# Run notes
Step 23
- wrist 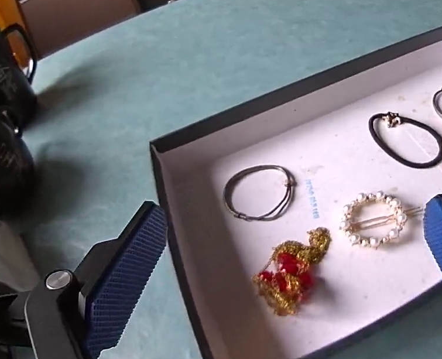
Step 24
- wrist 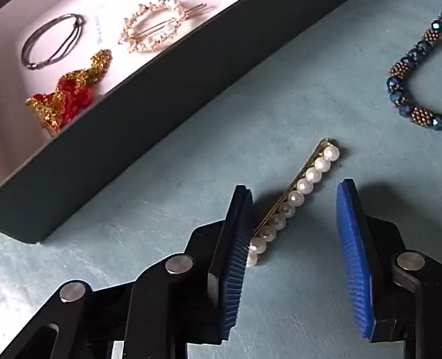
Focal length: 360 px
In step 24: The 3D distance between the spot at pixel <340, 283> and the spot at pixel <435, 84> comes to 9.7 cm.
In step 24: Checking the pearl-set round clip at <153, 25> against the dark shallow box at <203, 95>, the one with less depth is the dark shallow box.
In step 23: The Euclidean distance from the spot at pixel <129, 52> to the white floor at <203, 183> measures 26.3 cm.
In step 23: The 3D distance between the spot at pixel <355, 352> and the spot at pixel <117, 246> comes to 14.1 cm.
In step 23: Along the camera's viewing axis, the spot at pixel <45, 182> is 32.4 cm out.
